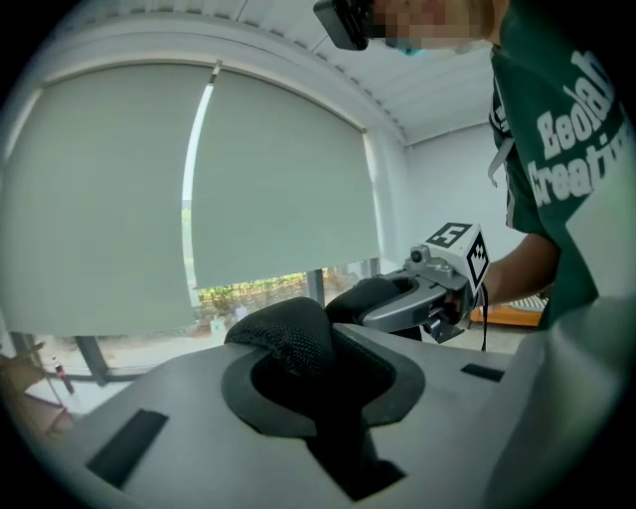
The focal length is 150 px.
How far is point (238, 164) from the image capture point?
0.876 m

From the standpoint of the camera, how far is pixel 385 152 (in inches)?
70.38

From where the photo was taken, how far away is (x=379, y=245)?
1959 mm

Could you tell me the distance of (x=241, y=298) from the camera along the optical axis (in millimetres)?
1019

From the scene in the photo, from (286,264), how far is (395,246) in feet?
4.698

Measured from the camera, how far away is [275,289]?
1.191 metres

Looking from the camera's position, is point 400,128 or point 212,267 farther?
point 400,128

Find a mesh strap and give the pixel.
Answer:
(288, 333)

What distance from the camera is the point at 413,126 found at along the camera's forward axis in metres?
2.035

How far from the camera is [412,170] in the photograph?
97.79 inches

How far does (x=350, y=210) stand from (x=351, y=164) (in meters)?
0.615

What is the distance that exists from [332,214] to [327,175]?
40.0 cm

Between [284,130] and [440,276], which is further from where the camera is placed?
[284,130]

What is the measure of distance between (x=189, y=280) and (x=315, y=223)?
3.318 ft

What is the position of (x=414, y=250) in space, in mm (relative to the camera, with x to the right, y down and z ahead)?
(138, -2, 194)

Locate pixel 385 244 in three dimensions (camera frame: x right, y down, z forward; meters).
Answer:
(0.886, -0.098, 1.909)

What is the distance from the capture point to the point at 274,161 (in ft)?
3.425
